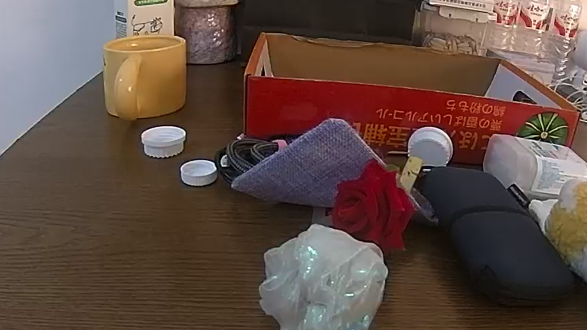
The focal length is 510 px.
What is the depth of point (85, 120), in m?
0.50
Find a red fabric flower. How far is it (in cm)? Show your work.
Location: (374, 210)
Opposite edges: (338, 187), (410, 219)
Size in the image = √((410 − 338)² + (219 − 187)²) = 79 px
True size ≈ 5.0 cm
Distance from the camera = focal length × true size ÷ size in the image = 510 × 5.0 ÷ 79 = 32.3 cm
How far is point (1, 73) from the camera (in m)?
0.79
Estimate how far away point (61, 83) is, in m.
0.82
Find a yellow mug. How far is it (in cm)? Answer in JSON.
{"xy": [148, 66], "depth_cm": 48.5}
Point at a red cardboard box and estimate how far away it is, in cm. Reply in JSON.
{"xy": [389, 91], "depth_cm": 44.0}
